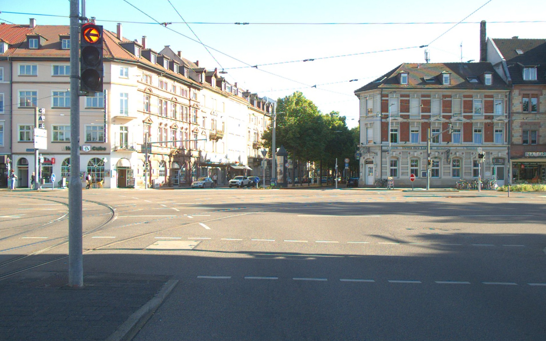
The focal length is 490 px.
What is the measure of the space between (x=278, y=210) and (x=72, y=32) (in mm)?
13109

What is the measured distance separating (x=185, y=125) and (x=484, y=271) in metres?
66.7

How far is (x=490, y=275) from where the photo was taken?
24.8 feet

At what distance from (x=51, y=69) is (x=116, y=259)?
2206 inches

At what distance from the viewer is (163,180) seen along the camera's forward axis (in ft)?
218

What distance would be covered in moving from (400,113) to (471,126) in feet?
27.9

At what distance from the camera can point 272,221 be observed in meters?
14.5

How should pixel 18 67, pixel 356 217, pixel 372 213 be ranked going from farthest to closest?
pixel 18 67
pixel 372 213
pixel 356 217

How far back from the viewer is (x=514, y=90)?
58.0m

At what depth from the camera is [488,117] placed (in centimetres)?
5790

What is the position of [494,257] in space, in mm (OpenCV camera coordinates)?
(4100, 1541, 9022)

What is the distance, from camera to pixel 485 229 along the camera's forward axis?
44.1ft

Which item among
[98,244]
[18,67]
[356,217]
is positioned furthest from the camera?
[18,67]

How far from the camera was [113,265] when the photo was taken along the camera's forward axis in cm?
763

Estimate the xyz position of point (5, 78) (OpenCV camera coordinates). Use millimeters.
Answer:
(-31035, -10187, 57341)

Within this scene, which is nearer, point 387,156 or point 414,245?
point 414,245

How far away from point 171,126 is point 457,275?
207 feet

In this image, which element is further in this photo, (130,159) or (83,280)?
(130,159)

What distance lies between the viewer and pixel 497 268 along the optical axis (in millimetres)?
8071

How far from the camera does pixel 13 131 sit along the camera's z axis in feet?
188

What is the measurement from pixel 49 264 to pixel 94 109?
53.3 m

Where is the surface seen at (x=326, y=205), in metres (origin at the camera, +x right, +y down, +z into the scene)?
(2.39, 1.47, 21.83)

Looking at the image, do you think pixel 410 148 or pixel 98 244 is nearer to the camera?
pixel 98 244
